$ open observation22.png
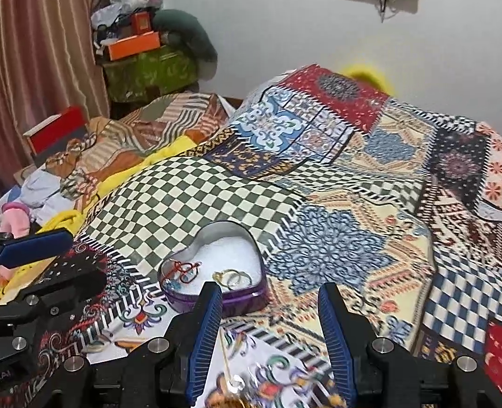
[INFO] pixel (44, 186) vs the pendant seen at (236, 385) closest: the pendant seen at (236, 385)
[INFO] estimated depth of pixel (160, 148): 0.948 meters
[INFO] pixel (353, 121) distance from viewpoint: 0.598 meters
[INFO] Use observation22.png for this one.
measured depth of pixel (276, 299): 0.251 meters
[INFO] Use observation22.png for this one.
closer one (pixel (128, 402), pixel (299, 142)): pixel (128, 402)
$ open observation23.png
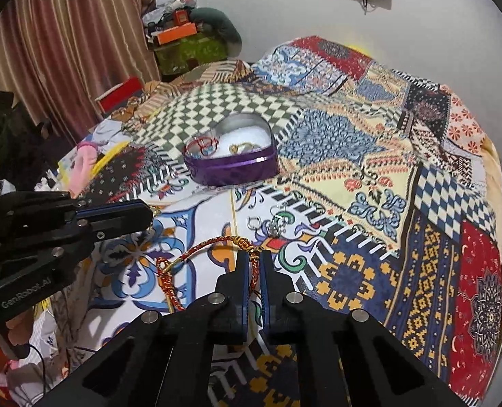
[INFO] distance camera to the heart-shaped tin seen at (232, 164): 0.190 meters
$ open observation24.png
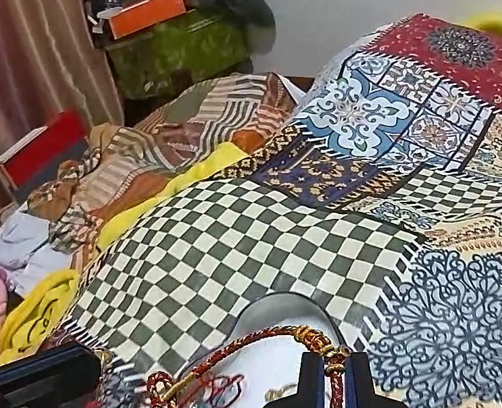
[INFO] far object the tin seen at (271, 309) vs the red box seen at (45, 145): the red box
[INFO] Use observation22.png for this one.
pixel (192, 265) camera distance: 0.260 meters
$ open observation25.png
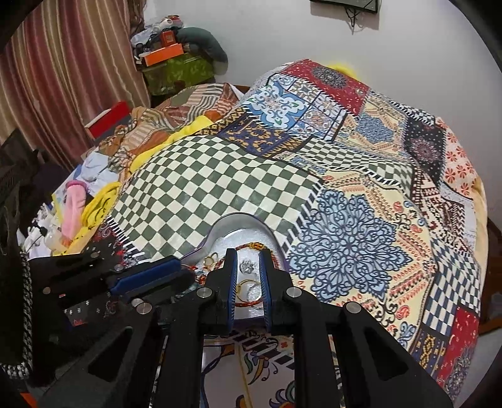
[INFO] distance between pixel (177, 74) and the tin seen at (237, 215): 1.430 meters
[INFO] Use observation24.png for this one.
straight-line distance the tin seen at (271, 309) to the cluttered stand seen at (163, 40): 1.419 meters
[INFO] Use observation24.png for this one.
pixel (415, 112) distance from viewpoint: 0.485 meters
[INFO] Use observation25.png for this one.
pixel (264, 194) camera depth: 0.217 meters
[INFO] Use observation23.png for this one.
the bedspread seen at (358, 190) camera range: 0.166 meters
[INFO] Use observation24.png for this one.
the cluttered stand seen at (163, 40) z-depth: 1.447 meters
